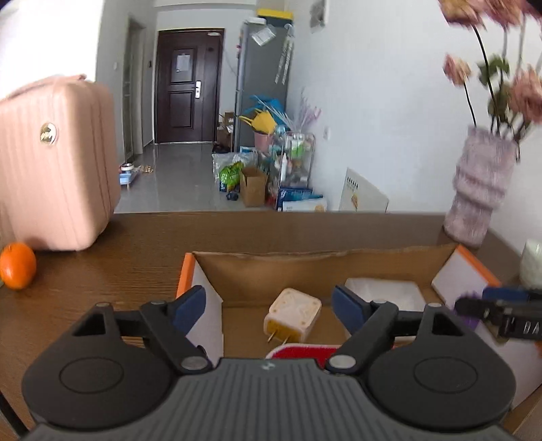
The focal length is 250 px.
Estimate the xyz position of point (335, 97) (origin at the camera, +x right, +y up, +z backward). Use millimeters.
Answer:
(447, 879, -1524)

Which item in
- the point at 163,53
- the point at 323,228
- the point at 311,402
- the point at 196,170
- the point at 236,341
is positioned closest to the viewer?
the point at 311,402

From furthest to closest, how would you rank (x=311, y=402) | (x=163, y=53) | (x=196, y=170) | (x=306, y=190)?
(x=163, y=53), (x=196, y=170), (x=306, y=190), (x=311, y=402)

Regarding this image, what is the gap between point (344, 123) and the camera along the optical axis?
1441mm

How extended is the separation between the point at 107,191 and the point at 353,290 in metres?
0.354

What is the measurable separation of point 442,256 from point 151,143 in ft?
15.690

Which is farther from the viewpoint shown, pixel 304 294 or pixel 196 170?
pixel 196 170

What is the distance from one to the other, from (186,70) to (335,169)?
365.2 centimetres

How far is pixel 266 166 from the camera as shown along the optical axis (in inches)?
89.49

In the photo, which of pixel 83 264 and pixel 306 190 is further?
pixel 306 190

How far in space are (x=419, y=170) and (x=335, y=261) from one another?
0.860 m

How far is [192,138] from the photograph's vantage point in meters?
4.296

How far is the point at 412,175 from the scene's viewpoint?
913 mm

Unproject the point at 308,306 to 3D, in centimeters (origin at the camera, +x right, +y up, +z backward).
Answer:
(3.6, -7.3, -22.5)

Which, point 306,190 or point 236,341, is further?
point 306,190

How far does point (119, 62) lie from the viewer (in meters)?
2.149

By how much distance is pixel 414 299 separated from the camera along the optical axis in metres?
0.227

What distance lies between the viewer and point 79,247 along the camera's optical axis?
28.2cm

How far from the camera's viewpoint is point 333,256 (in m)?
0.245

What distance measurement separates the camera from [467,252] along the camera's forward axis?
25.6 cm

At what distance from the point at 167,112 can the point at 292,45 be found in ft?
8.772

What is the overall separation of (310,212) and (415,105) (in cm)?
80.3

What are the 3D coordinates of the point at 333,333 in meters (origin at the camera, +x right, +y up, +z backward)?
(0.064, -0.107, -0.234)
